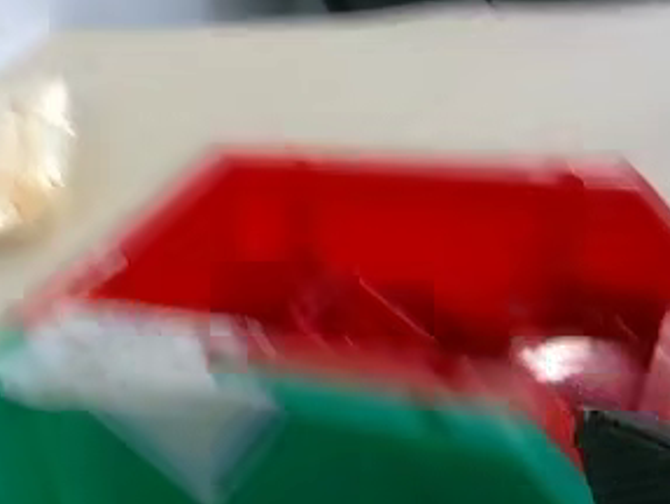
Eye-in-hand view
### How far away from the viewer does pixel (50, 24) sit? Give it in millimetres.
788

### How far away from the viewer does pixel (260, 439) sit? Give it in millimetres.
213

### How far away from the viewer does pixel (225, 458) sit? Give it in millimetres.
219

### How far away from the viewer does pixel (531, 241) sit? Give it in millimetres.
300

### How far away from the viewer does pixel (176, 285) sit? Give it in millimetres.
323

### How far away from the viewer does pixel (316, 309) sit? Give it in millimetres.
326

